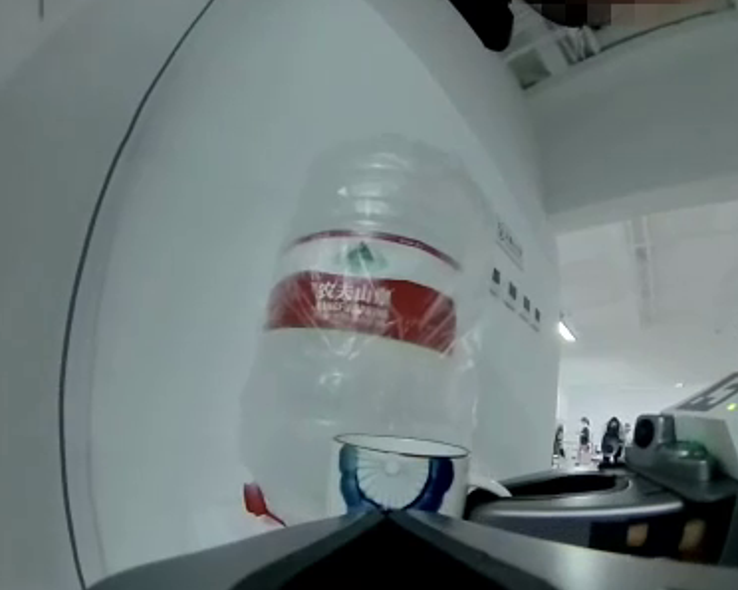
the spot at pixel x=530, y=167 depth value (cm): 141.8
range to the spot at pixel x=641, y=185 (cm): 118.9
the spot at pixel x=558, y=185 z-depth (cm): 152.0
